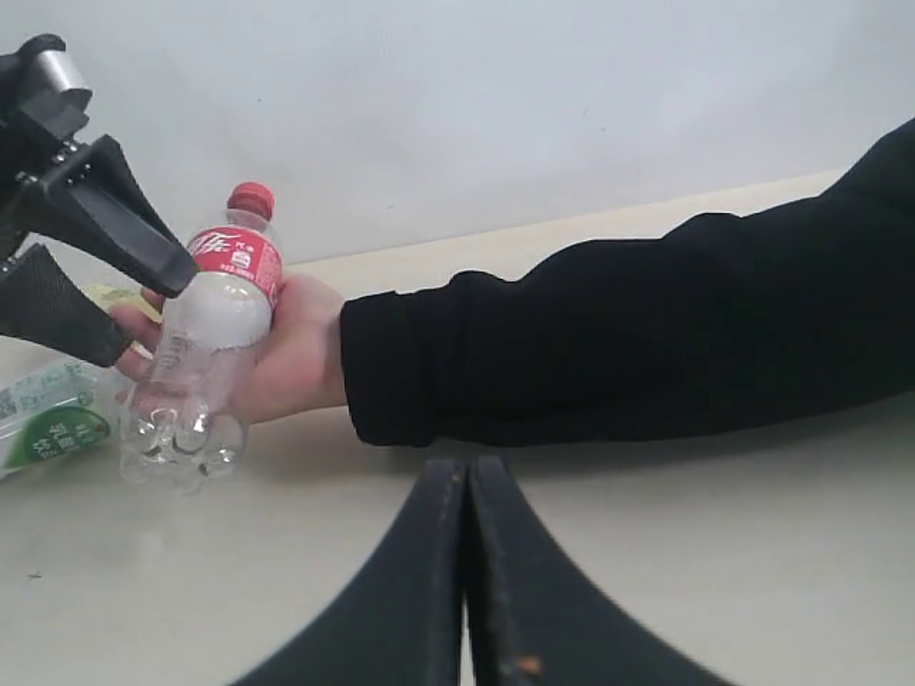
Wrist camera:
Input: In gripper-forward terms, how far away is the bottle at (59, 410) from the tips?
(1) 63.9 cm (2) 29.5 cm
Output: (2) 29.5 cm
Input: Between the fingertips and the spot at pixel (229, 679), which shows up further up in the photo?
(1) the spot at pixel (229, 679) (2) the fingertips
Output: (2) the fingertips
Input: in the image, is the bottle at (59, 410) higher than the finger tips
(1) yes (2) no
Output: (1) yes
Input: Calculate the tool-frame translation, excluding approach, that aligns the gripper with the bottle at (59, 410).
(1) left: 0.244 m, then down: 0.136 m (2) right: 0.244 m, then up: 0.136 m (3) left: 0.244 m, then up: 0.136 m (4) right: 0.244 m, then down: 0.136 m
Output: (1) left: 0.244 m, then down: 0.136 m
